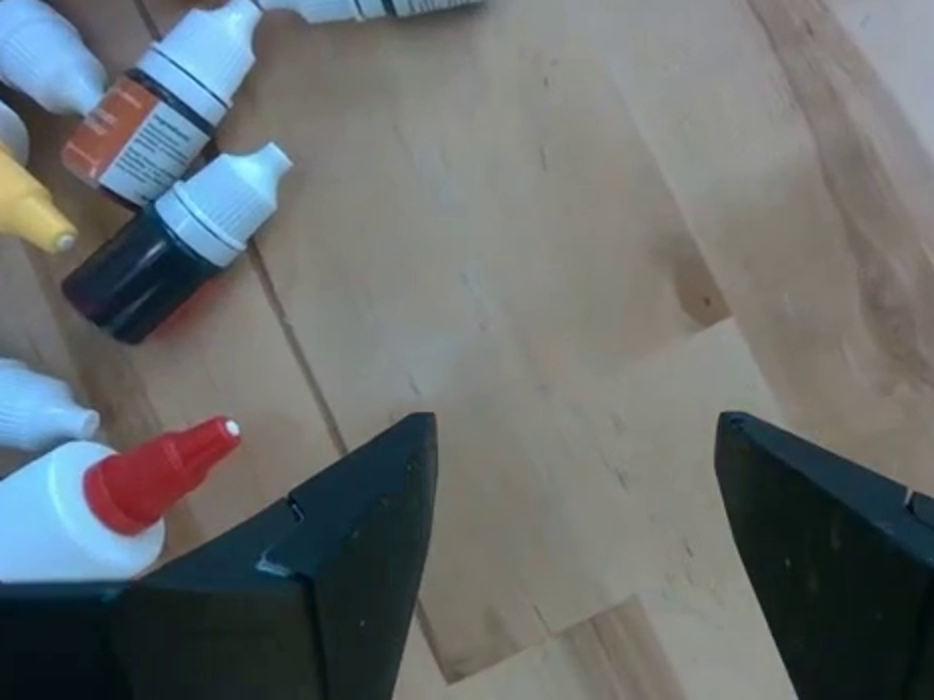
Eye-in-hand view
Operator: If the image were flipped vertically, which would be further left, the dark food coloring bottle near 179,243 or the white cap near 1,407?
Robot: the white cap
Operator: Which direction, right or left in the image, do you nudge the dark food coloring bottle near 179,243 to move it nearer the white cap near 1,407?
Robot: left
Operator: Treating the image as a 2D array with row 0 at the bottom, is the dark food coloring bottle near 179,243 in a lower-numbered row than the red-tipped bottle near 59,523?
Robot: no
